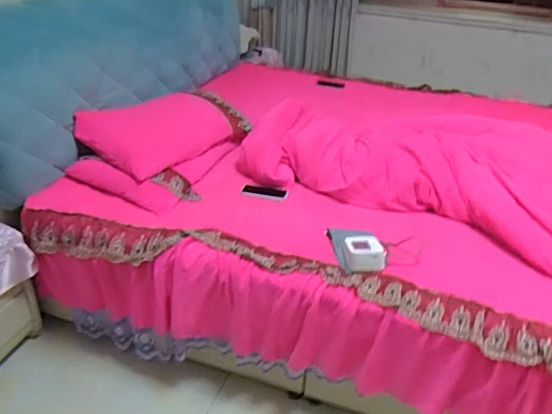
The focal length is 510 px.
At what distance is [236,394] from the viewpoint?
71.59 inches

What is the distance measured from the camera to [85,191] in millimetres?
1772

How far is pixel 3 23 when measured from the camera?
1630 millimetres

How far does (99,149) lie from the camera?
1.839 m

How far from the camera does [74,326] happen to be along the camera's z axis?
194.4 centimetres

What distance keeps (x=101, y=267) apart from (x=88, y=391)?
49.1cm

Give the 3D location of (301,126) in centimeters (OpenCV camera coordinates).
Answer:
(10.3, -32.2, 202.7)

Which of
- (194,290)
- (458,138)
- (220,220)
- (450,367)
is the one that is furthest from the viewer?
(458,138)

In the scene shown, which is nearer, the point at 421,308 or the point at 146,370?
the point at 421,308

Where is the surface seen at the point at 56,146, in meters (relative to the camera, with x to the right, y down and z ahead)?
(-0.772, -0.215, 1.798)

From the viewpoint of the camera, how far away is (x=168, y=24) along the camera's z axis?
2282 millimetres

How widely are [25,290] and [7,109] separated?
645mm

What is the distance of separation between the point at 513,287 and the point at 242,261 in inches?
31.69

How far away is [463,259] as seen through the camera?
5.179 ft

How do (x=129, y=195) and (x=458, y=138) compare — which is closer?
(x=129, y=195)

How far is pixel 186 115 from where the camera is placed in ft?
6.853

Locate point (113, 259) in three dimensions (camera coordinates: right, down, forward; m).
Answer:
(-0.521, 0.167, 1.633)

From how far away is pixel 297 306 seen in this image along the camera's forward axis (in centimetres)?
150.3

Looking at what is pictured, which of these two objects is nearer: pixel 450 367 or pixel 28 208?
pixel 450 367

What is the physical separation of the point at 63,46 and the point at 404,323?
1.444m

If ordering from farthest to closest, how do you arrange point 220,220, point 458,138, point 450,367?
point 458,138 → point 220,220 → point 450,367

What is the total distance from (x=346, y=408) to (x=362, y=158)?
88.2 cm

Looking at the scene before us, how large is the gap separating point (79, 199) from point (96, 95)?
0.422 meters
